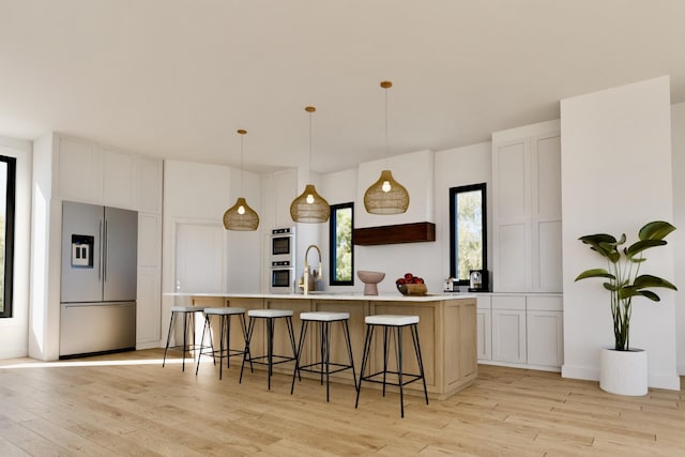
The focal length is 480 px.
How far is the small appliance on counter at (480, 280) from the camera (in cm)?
627.3
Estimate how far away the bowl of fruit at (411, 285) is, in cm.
452.3
